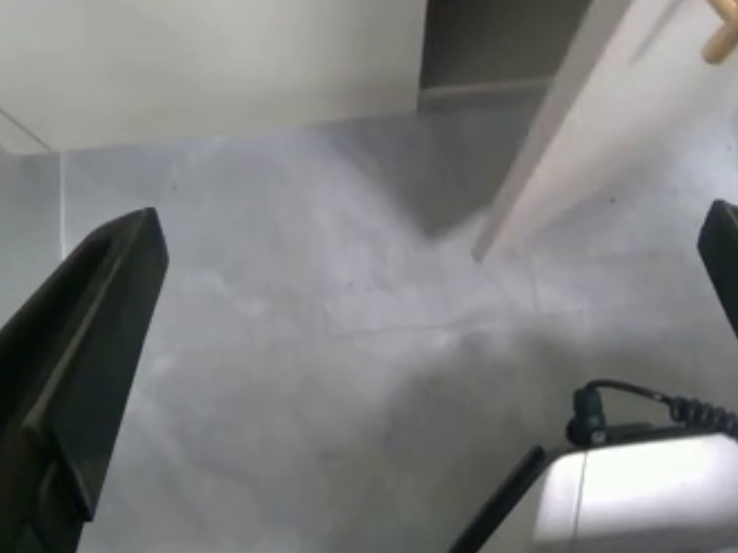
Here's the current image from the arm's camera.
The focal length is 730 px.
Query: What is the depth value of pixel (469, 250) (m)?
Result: 0.879 m
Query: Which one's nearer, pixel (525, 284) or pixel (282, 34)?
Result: pixel (282, 34)
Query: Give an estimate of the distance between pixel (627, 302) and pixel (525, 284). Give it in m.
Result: 0.125 m
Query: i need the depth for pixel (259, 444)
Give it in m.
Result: 0.849 m
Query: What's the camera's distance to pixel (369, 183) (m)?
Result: 0.891 m
